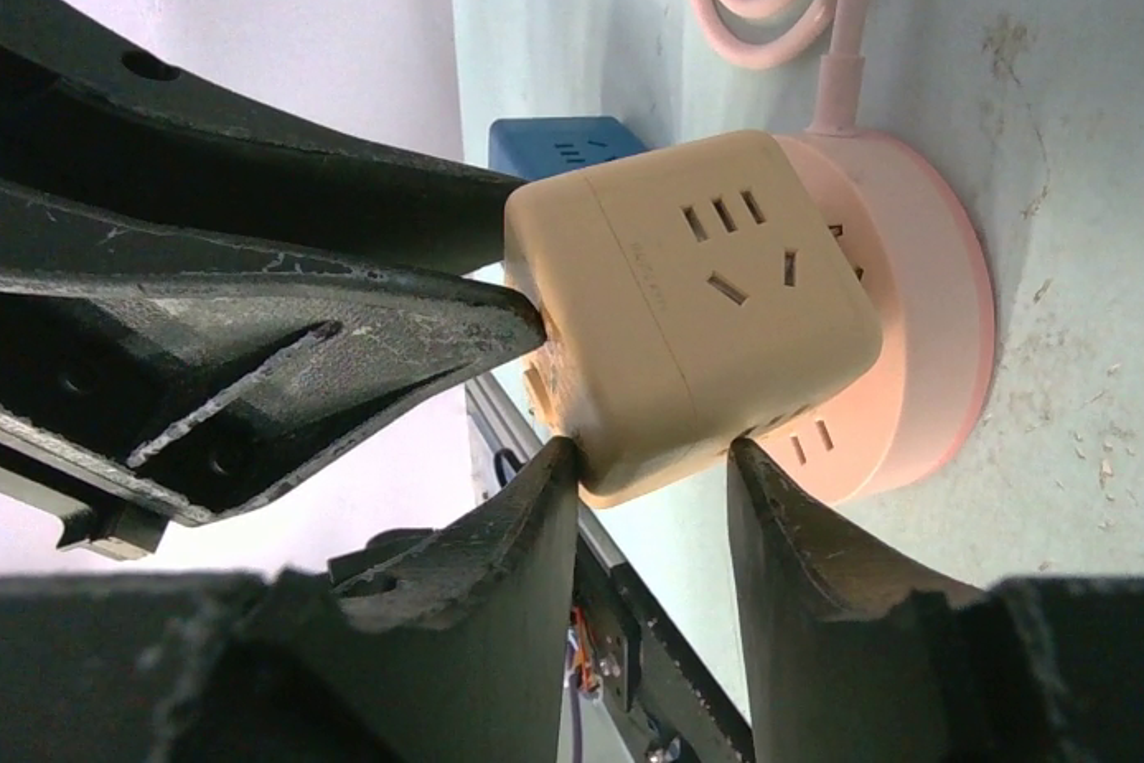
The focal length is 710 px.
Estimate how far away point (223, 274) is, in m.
0.11
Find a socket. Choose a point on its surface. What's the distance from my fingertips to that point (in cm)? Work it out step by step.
Where the fingertips would meet: pixel (653, 454), depth ≈ 14.9 cm
Socket: pixel (886, 432), depth ≈ 15.9 cm
Forward = object depth - fingertip depth = 15.9 - 14.9 = 1.0 cm
Right of the fingertips ≈ 5.2 cm
Down from the fingertips ≈ -0.3 cm
Straight-line distance = √(forward² + right² + down²) = √(1.0² + 5.2² + (-0.3)²) = 5.3 cm
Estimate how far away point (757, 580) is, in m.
0.09
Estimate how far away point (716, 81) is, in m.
0.24
